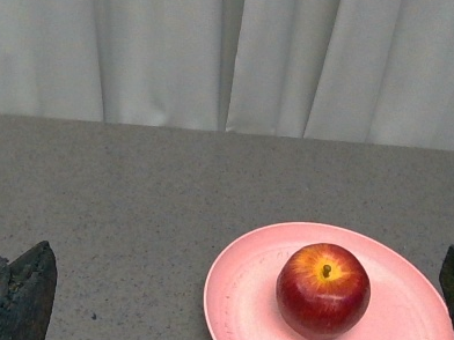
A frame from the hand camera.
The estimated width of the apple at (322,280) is 8 centimetres.
